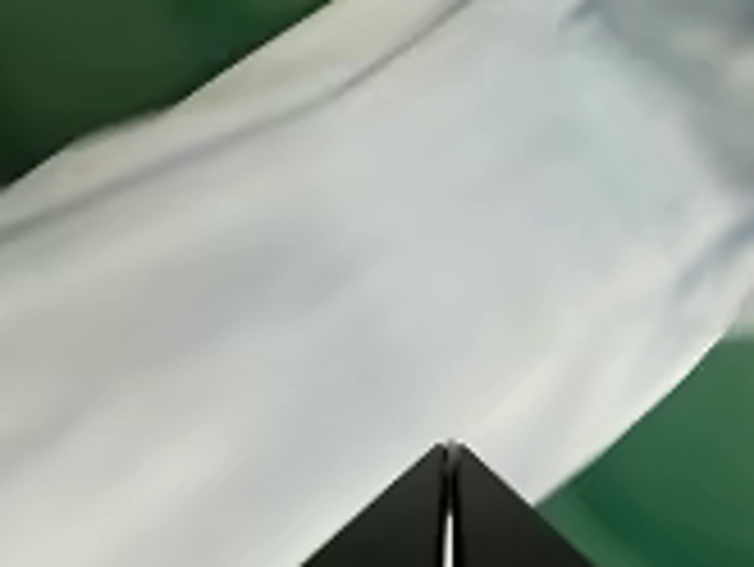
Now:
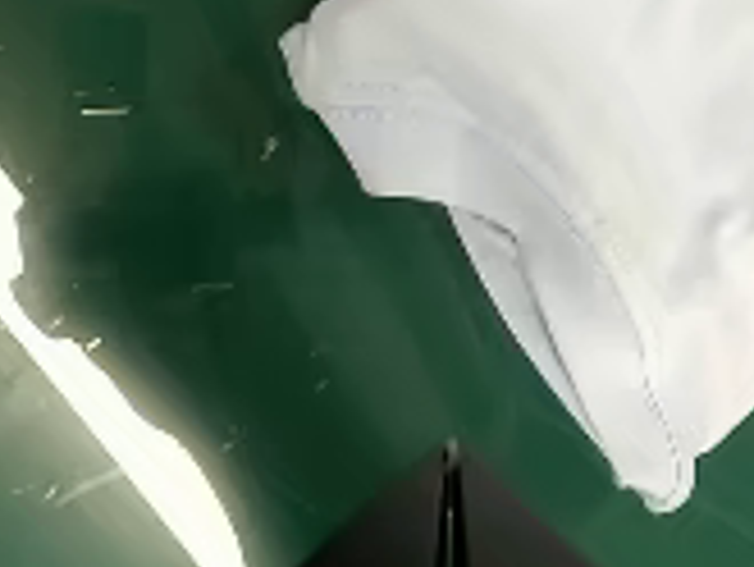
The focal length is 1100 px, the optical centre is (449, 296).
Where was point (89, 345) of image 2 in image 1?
out of view
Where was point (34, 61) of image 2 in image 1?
out of view
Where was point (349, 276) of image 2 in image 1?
out of view
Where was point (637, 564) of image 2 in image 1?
out of view
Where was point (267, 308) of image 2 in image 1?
out of view
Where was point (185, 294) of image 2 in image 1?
out of view
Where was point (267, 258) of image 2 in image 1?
out of view
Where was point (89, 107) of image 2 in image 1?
out of view
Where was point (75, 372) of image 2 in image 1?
out of view
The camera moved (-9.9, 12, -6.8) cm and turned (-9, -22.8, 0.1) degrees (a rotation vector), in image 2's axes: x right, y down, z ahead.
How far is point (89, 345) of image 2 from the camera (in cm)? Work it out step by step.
Match in image 1: out of view, so can't triangulate
Depth ≈ 32.3 cm
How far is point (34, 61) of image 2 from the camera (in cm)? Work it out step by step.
Match in image 1: out of view, so can't triangulate
Depth ≈ 30.3 cm
